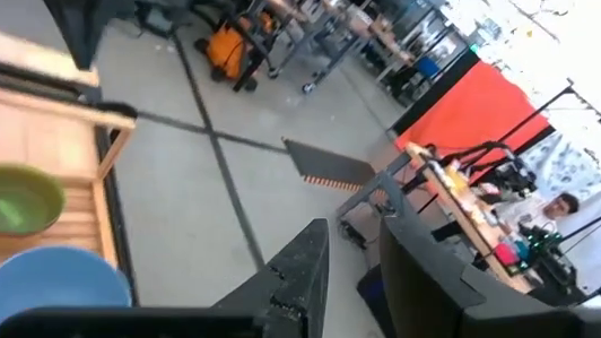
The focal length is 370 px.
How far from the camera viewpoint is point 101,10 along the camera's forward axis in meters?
0.348

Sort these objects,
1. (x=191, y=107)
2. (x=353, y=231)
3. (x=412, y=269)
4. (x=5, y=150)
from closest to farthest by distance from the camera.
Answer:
(x=412, y=269) < (x=5, y=150) < (x=191, y=107) < (x=353, y=231)

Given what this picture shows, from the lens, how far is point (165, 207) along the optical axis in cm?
186.6

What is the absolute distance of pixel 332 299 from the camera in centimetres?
224.7

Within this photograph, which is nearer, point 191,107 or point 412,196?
point 191,107

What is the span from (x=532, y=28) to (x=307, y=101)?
8.541 ft

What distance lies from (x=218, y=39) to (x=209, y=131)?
945 millimetres

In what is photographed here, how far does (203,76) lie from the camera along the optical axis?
9.689 ft

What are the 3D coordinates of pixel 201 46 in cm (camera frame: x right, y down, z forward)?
(-85.0, -105.2, 318.0)

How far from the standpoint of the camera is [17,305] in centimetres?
43.5

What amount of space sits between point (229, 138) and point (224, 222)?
2.516 ft

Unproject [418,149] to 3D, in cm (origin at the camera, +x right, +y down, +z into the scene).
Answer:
(86.2, -14.0, 262.3)

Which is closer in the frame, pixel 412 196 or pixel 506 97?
pixel 412 196

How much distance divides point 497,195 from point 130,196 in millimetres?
2539

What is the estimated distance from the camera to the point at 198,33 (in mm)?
3422

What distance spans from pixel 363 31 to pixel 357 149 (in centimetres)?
126.9

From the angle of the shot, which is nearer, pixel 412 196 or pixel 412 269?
pixel 412 269

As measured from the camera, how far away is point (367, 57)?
22.548 ft

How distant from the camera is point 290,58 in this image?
152.22 inches

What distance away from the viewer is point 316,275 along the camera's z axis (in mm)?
70

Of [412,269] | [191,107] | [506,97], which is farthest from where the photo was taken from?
[506,97]

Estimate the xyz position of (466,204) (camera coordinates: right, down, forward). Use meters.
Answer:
(1.147, 0.243, 2.470)

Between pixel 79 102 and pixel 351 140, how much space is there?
11.610 feet
